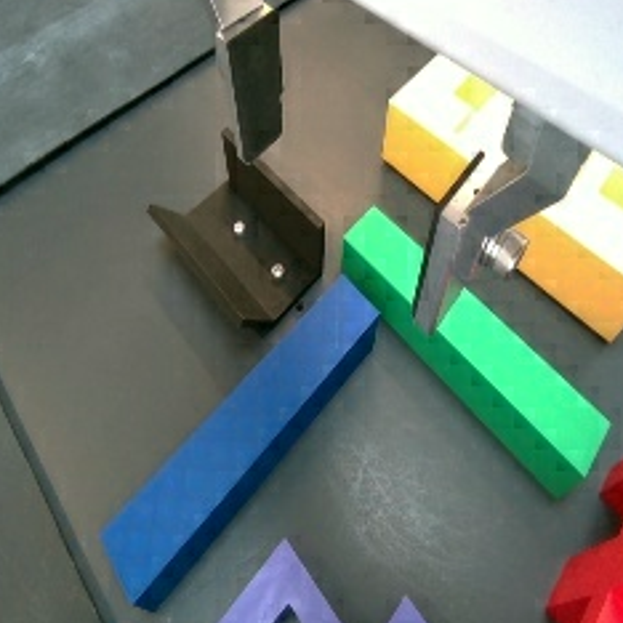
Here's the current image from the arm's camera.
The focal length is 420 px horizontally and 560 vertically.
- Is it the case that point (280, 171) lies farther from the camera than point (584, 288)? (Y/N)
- Y.
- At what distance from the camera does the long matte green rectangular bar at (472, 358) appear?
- I'd say 27.9 centimetres.
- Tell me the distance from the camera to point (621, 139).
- 6.2 centimetres.
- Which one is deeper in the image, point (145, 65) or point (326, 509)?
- Point (145, 65).
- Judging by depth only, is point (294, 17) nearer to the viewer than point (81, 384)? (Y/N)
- N.
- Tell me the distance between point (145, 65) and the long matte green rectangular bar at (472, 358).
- Estimated: 41.1 centimetres.
